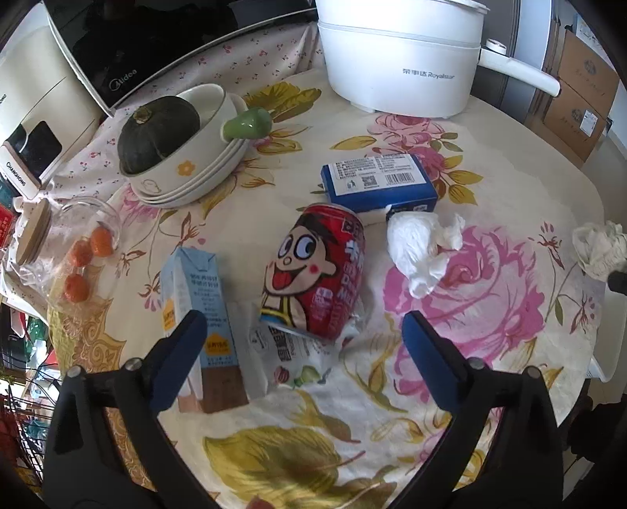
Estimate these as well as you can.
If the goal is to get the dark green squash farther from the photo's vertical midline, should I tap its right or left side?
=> right
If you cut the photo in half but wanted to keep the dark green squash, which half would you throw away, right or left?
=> right
